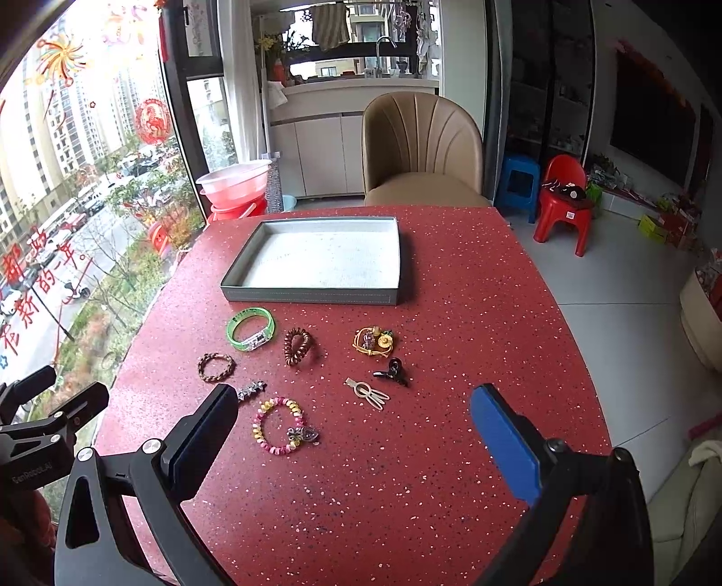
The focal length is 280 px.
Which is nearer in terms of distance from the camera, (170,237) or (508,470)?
(508,470)

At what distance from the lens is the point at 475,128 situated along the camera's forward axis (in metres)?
0.895

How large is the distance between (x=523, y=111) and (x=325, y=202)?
1.664 metres

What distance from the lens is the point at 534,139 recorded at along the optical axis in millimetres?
1461

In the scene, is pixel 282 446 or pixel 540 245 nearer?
pixel 282 446

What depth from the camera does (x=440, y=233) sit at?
21.54 inches

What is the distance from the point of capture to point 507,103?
108.9 centimetres

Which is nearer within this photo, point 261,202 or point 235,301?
point 235,301

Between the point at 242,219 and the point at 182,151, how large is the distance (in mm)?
935

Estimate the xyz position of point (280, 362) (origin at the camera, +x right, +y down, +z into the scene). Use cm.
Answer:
(-9.9, 7.4, 36.0)

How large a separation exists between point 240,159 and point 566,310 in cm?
211.3

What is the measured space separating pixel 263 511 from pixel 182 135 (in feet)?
5.161

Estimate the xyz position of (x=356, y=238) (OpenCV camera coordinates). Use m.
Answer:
(0.006, -0.138, 0.542)

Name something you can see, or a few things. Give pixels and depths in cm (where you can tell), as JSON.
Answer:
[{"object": "brown braided band", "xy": [217, 368]}, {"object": "dark spiral hair tie", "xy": [298, 346]}, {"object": "green bangle", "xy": [251, 329]}, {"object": "beige chair", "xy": [422, 149], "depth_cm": 107.3}, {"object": "pink-yellow bead bracelet", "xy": [282, 426]}, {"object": "grey tray", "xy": [312, 295], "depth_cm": 41.8}]

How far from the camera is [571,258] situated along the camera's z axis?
1.350m

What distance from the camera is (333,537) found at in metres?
0.207

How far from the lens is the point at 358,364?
1.154ft

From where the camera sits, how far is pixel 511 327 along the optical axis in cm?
37.1
